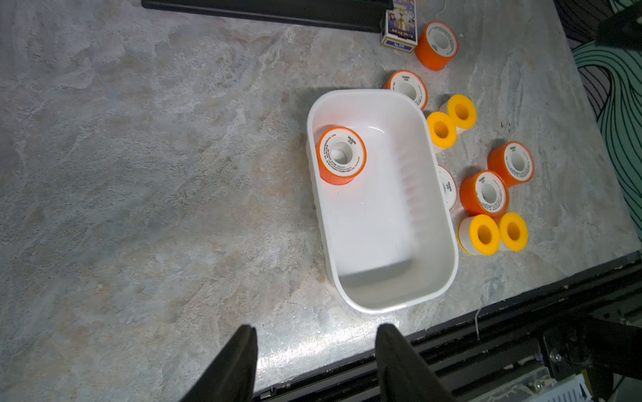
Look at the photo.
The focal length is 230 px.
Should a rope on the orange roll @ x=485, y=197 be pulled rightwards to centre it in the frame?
no
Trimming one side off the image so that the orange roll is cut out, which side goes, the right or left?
right
